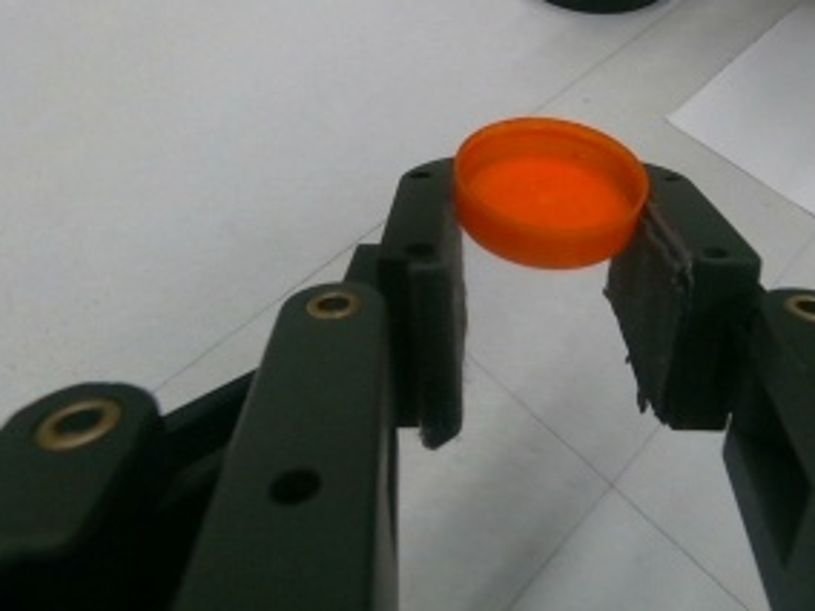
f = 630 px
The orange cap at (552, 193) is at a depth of 10.7 cm.
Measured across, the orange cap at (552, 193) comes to 3.2 cm.
